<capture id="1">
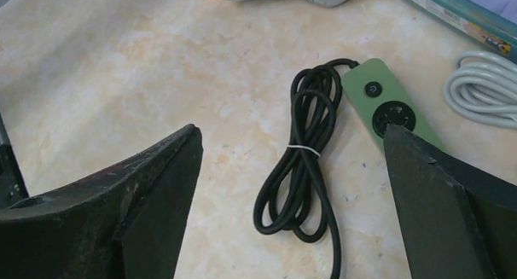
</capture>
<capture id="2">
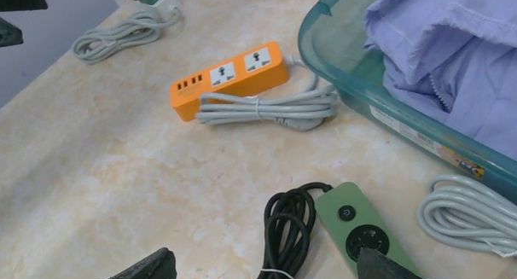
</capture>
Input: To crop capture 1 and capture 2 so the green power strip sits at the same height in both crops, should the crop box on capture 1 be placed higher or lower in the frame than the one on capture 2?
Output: Higher.
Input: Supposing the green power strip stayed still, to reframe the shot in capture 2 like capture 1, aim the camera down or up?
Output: Down.
